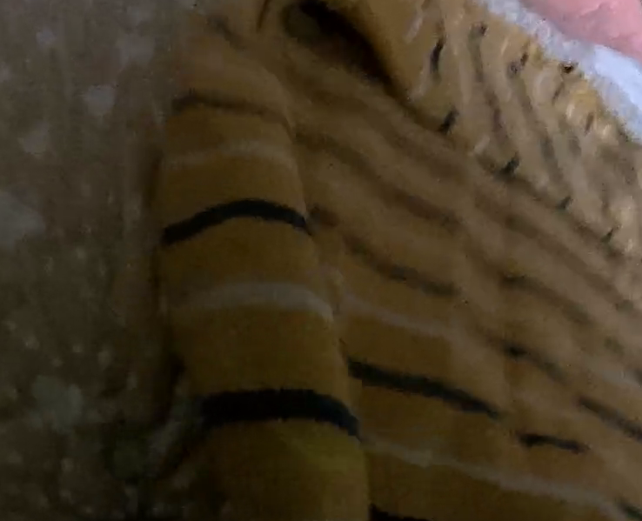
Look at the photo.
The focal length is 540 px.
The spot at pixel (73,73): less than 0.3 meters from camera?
Yes.
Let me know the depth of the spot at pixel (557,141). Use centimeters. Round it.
34 centimeters.
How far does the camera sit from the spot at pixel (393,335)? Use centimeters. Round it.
16 centimeters.
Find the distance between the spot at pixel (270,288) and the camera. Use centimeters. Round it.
12 centimeters.
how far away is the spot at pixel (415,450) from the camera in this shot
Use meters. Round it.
0.14 meters.
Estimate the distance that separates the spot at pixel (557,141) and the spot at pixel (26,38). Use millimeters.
316 millimeters.
